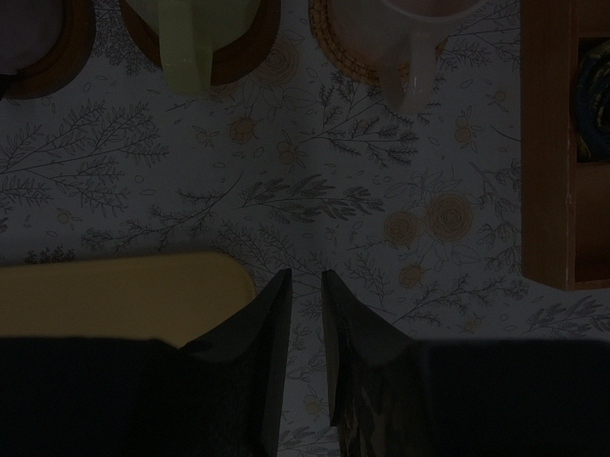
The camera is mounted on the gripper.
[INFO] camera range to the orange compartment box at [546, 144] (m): 0.268
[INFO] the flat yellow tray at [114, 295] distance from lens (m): 0.277
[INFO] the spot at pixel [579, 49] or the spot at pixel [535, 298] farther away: spot at pixel [535, 298]
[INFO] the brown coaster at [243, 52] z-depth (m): 0.259
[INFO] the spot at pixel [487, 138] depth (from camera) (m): 0.293
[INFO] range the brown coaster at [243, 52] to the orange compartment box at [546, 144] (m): 0.227
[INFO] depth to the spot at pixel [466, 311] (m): 0.307
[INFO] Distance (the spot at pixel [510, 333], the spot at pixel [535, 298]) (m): 0.036
